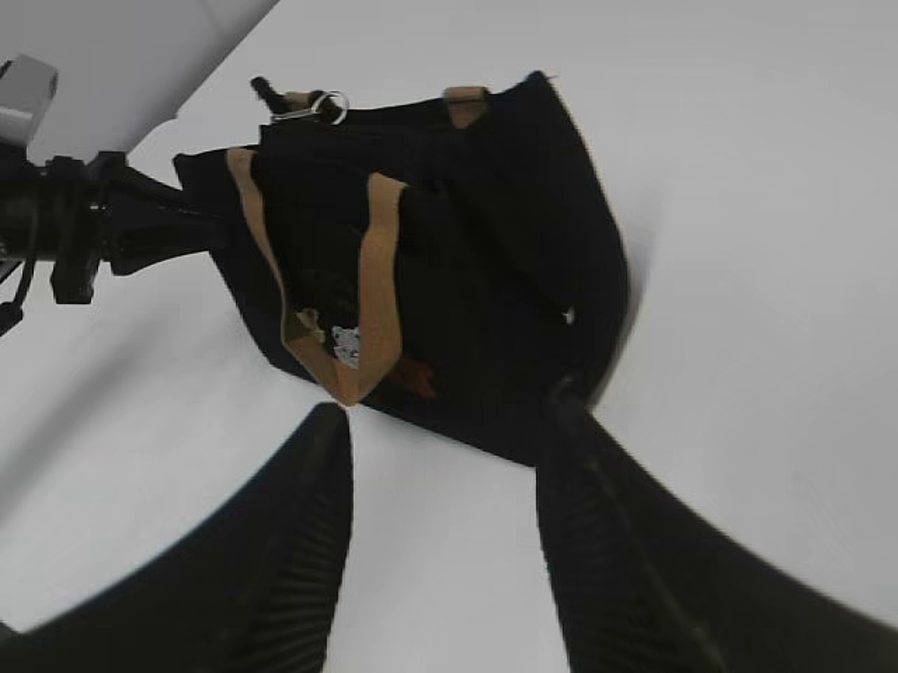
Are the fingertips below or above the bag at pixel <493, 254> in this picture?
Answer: Below
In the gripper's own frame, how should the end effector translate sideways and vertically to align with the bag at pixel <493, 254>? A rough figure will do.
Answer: Right by 0.03 m; down by 0.06 m
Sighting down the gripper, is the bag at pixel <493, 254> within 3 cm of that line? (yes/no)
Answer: No
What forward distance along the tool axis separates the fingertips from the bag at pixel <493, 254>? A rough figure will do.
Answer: Roughly 0.26 m
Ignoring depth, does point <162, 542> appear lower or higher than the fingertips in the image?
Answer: Lower
